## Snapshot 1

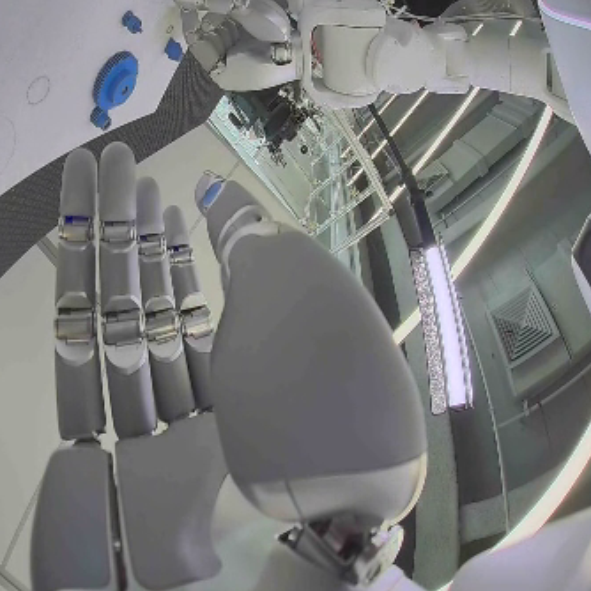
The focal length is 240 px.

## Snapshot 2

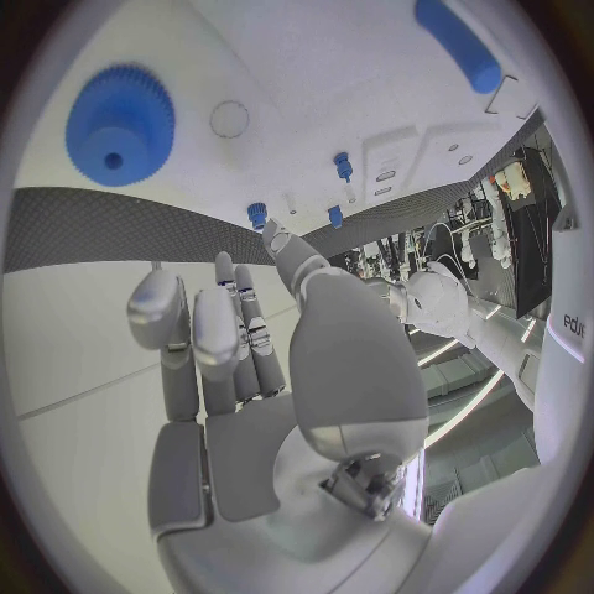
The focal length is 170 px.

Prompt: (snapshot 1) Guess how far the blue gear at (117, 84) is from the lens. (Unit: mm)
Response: 163 mm

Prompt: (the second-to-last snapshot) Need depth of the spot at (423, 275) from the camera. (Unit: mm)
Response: 662 mm

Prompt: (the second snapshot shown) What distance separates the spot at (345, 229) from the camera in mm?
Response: 378 mm

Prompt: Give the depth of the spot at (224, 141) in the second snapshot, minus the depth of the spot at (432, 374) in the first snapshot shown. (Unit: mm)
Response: -487 mm

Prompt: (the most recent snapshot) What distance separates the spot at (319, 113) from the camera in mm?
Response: 86 mm

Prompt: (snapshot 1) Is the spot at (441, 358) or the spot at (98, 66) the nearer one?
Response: the spot at (98, 66)

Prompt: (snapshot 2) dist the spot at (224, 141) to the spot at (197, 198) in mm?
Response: 65 mm

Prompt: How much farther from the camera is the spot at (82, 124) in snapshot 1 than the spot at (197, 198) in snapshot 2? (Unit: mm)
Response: 36 mm

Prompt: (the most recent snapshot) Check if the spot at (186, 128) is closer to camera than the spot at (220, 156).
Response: yes

